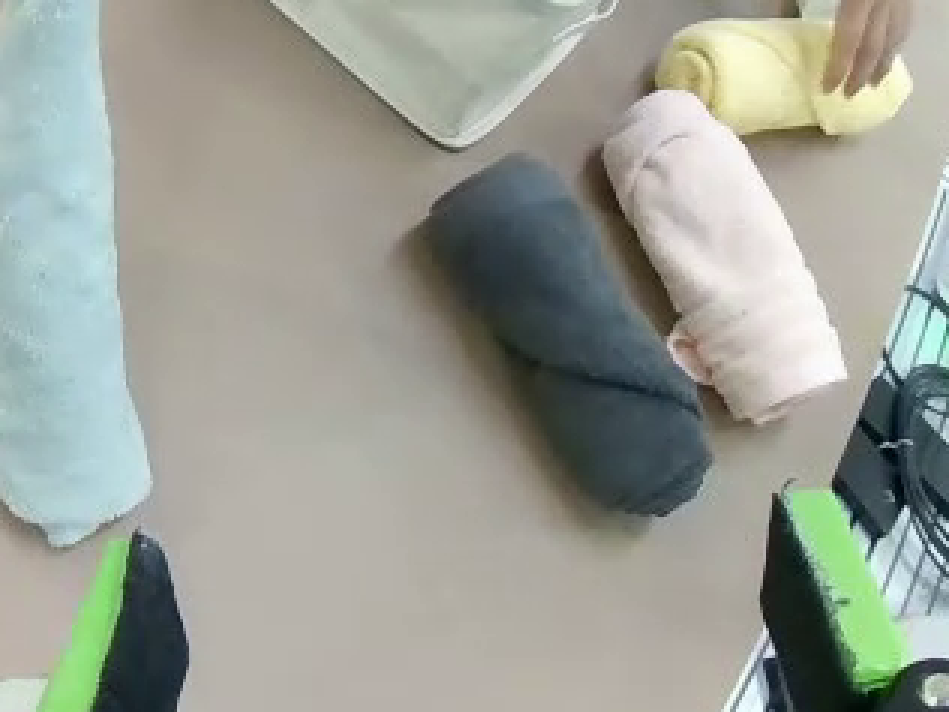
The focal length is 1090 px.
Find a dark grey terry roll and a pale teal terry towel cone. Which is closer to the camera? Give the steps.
Dark grey terry roll: pixel (512, 232), depth ~ 56.9 cm
Pale teal terry towel cone: pixel (22, 259), depth ~ 41.8 cm
Compare the depths: 41.8 < 56.9
Answer: pale teal terry towel cone
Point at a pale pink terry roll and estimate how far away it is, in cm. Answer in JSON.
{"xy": [758, 337], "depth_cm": 61.2}
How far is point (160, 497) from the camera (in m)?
0.503
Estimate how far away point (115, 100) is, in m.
0.601
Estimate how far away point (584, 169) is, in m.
0.710
